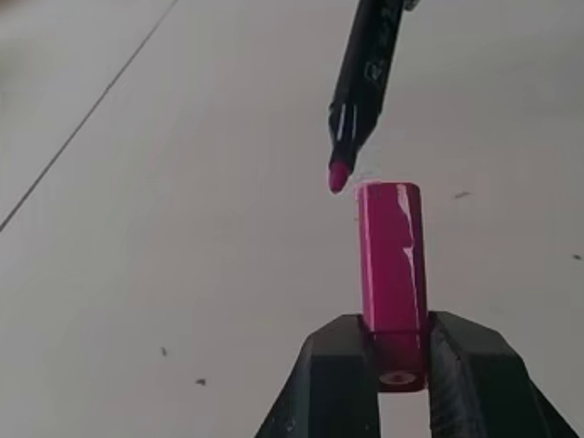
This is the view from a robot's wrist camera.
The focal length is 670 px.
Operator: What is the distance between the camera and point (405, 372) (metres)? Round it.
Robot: About 0.09 metres.
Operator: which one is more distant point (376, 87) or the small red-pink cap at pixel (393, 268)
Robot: Point (376, 87).
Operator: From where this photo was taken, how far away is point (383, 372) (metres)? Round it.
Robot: Looks like 0.09 metres.
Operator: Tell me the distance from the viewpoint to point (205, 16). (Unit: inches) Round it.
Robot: Maybe 17 inches.
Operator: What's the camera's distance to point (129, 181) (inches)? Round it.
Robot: Point (129, 181) sits about 11 inches away.
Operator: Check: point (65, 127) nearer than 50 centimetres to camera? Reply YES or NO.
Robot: YES.
